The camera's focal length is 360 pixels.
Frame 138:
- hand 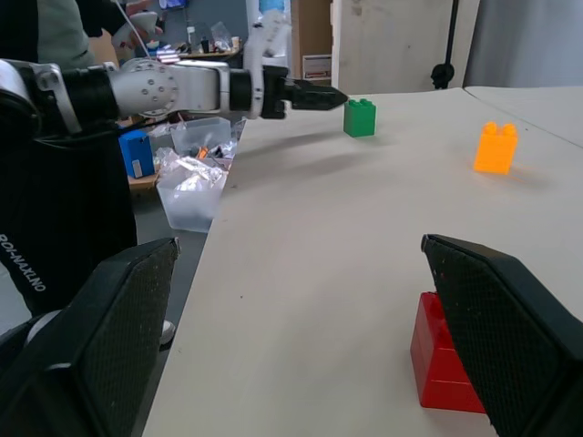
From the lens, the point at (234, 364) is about 18.0cm away.
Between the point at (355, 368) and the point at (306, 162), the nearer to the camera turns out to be the point at (355, 368).
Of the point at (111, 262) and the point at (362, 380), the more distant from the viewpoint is the point at (362, 380).
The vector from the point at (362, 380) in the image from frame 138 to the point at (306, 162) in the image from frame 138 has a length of 27.2cm.
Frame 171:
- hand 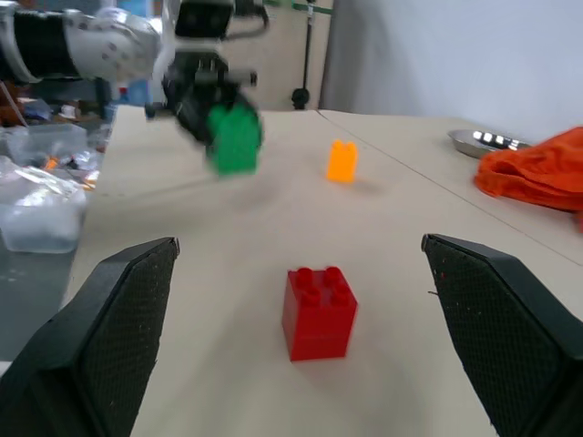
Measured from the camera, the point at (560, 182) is 40.6cm away.
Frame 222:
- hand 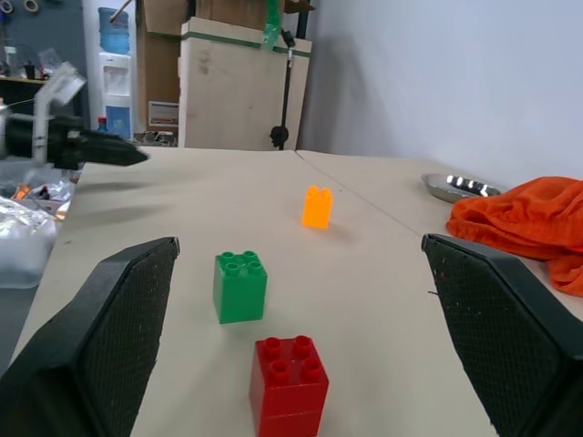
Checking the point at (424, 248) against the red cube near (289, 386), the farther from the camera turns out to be the red cube near (289, 386).
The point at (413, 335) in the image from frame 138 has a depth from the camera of 17.2cm.
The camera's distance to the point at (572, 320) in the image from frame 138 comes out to 6.1cm.
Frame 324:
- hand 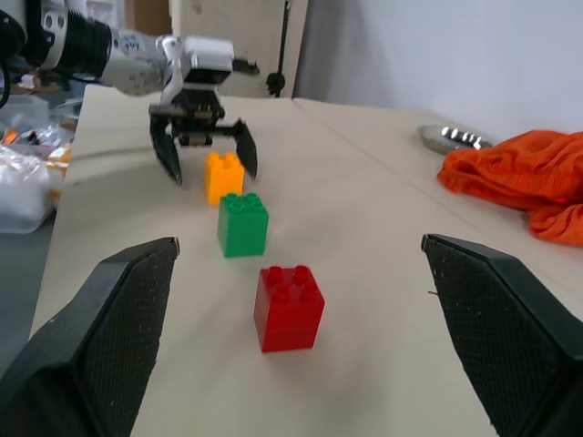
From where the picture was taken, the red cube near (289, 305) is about 19.2cm away.
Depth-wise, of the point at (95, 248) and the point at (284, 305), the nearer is the point at (284, 305).
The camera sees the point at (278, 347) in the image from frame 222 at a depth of 17.8cm.
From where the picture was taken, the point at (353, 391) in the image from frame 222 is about 21.0cm away.
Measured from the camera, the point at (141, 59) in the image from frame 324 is 36.1cm away.
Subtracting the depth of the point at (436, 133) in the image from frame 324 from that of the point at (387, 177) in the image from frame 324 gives -22.4cm.
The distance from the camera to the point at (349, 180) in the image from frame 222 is 65.1cm.
